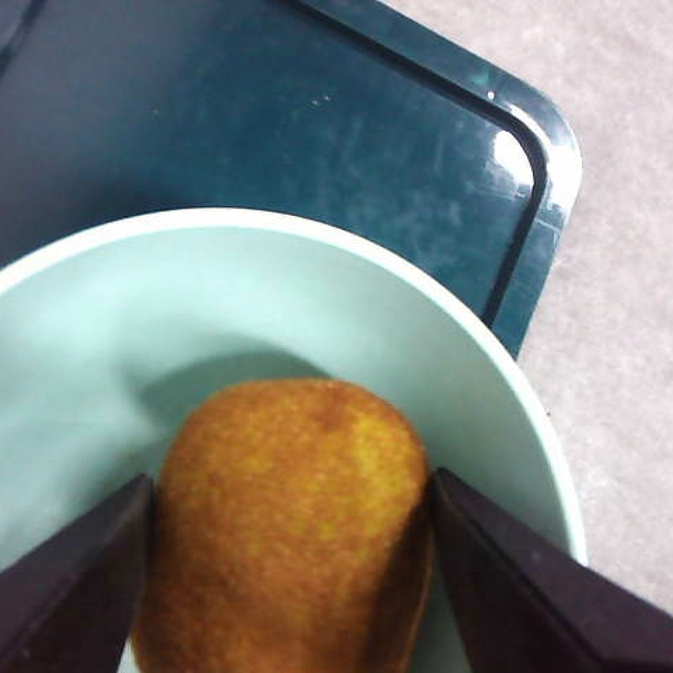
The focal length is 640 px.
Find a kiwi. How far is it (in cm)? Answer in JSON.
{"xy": [283, 527], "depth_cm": 10.2}
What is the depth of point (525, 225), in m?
0.18
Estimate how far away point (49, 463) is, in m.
0.14
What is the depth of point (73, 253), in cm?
10.3
